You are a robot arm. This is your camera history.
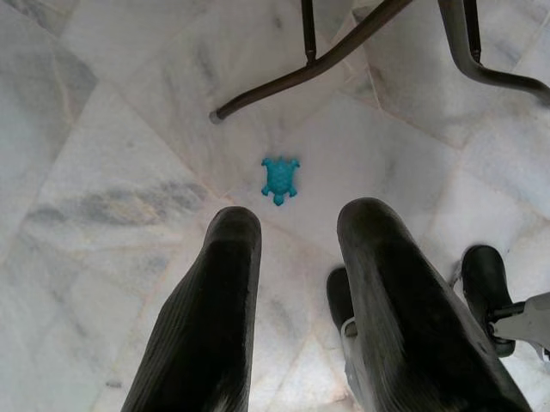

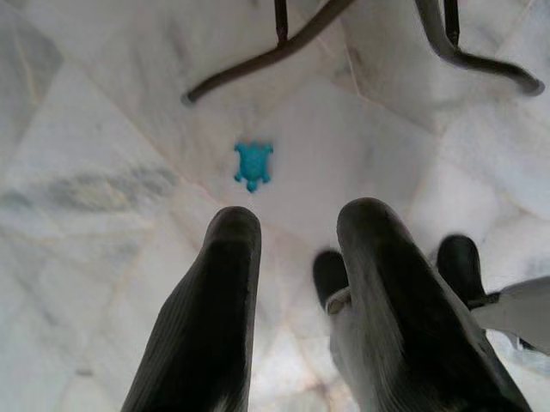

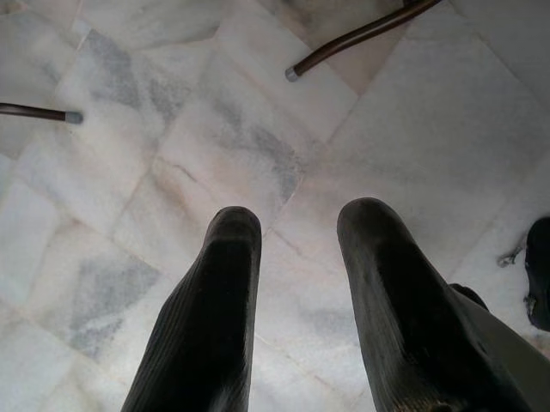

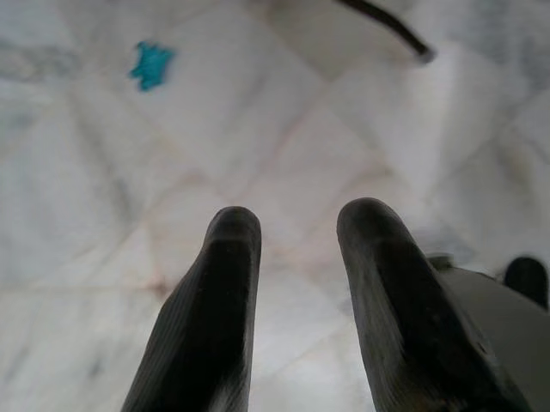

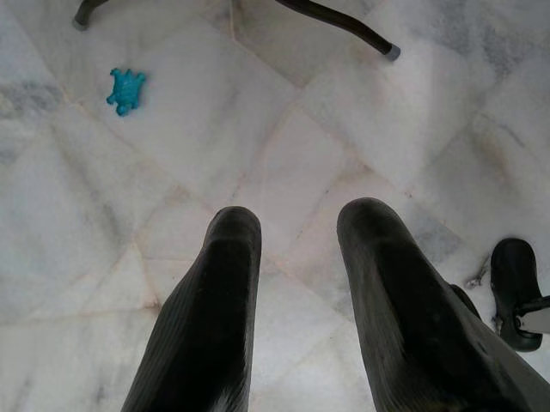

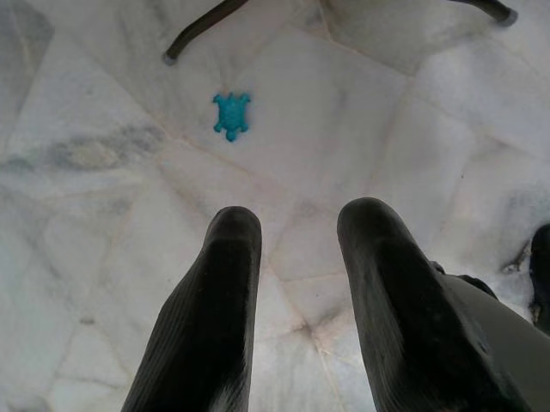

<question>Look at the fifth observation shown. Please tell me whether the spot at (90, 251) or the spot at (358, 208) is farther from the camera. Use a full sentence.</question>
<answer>Between the spot at (90, 251) and the spot at (358, 208), the more distant from the lens is the spot at (90, 251).</answer>
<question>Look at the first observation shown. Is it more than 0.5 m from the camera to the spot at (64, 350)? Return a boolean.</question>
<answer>true</answer>
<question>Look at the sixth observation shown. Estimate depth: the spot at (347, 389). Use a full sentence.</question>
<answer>The distance between the lens and the spot at (347, 389) is 0.656 m.</answer>
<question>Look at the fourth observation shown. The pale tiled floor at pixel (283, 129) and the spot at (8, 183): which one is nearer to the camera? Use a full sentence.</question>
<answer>Comparing how far the pale tiled floor at pixel (283, 129) and the spot at (8, 183) are from the camera, the nearer is the pale tiled floor at pixel (283, 129).</answer>
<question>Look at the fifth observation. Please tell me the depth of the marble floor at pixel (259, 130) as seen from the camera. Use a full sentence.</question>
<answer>The camera sees the marble floor at pixel (259, 130) at a depth of 0.677 m.</answer>
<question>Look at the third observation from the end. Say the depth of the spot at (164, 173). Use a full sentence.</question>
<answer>The distance between the lens and the spot at (164, 173) is 0.680 m.</answer>
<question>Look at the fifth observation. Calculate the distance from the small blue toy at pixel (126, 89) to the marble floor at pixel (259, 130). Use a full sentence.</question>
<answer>The Euclidean distance from the small blue toy at pixel (126, 89) to the marble floor at pixel (259, 130) measures 0.279 m.</answer>
